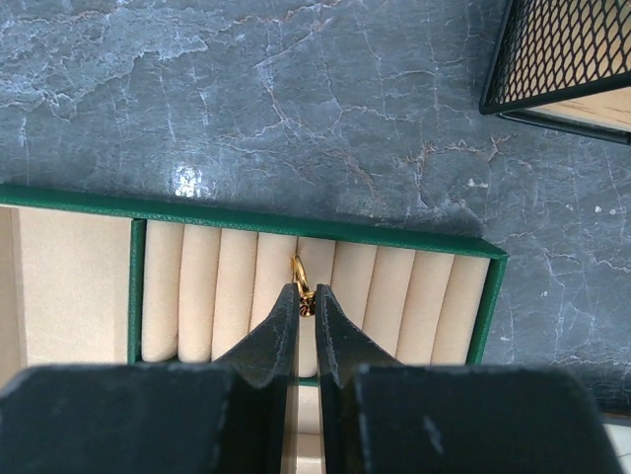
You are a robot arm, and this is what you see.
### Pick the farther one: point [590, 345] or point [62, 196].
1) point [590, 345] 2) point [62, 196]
1) point [590, 345]

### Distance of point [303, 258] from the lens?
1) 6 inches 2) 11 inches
1) 6 inches

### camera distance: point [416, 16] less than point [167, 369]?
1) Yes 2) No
2) No

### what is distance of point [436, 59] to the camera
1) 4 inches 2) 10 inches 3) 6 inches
3) 6 inches

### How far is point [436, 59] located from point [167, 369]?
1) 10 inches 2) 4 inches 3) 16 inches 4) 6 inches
4) 6 inches

